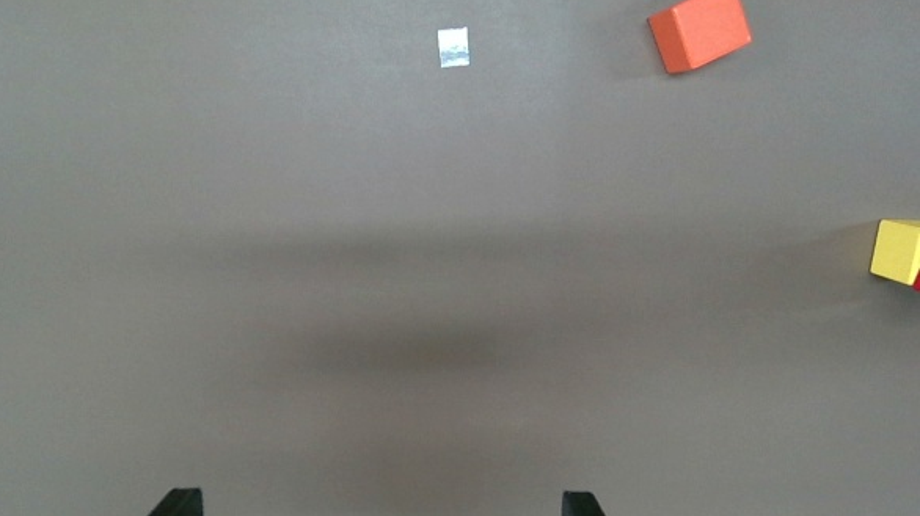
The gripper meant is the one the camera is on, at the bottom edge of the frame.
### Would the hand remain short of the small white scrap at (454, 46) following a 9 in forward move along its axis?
yes

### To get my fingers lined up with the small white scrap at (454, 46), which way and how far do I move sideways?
3.6 cm to the right

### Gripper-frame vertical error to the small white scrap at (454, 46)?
21.9 cm up

